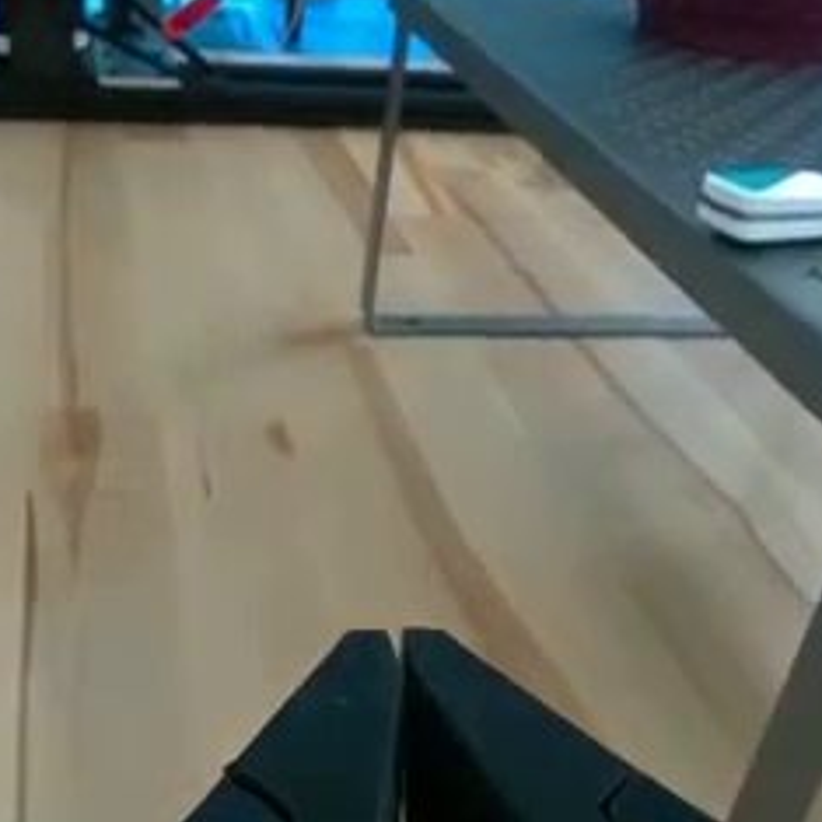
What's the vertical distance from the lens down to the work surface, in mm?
205
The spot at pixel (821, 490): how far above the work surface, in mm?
0
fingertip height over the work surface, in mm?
130
